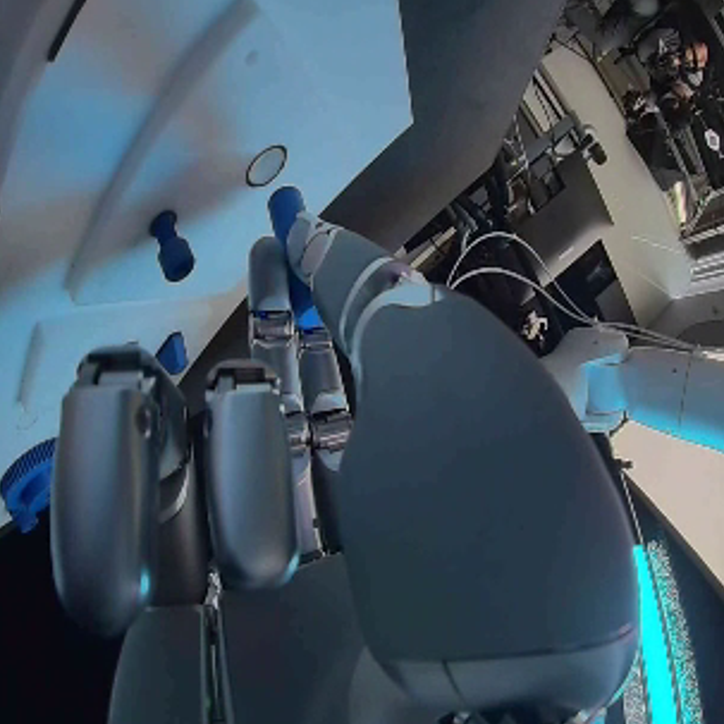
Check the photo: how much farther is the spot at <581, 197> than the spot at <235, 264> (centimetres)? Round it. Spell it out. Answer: Ninety-seven centimetres
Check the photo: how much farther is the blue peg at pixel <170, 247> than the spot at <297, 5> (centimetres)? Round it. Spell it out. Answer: Three centimetres
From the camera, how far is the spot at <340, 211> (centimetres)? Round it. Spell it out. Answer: Twenty-four centimetres
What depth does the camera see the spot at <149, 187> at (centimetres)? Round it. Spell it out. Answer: Nine centimetres
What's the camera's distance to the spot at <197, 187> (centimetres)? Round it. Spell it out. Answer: Eleven centimetres
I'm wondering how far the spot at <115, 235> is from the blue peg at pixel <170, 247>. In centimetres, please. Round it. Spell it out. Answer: Two centimetres
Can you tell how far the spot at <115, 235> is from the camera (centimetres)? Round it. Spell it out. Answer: Nine centimetres
